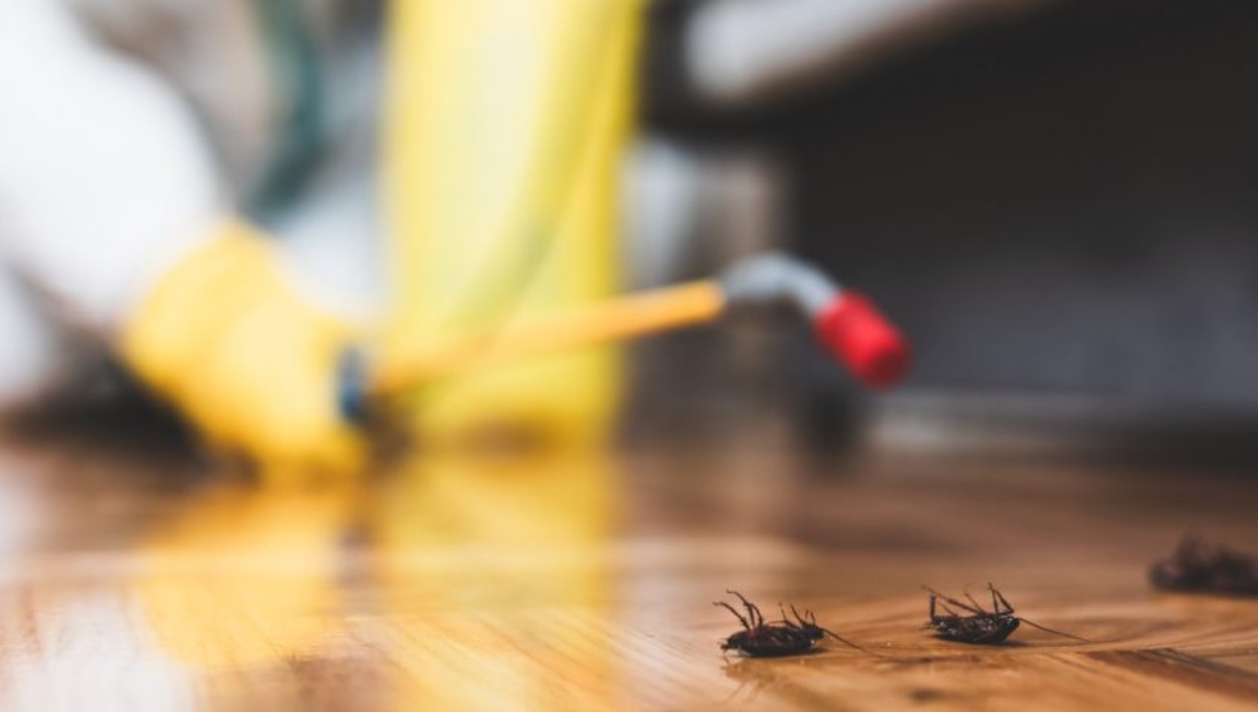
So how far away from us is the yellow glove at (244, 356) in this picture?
Somewhere near 40.2 inches.
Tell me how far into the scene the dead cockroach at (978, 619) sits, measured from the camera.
The depth is 22.4 inches.
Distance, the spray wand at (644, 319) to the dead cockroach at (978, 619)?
roughly 15.5 inches
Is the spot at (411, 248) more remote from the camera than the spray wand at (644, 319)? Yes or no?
Yes.
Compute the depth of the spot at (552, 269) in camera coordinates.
46.2 inches or so.
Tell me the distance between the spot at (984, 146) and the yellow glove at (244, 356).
Roughly 16.4 inches in a straight line.
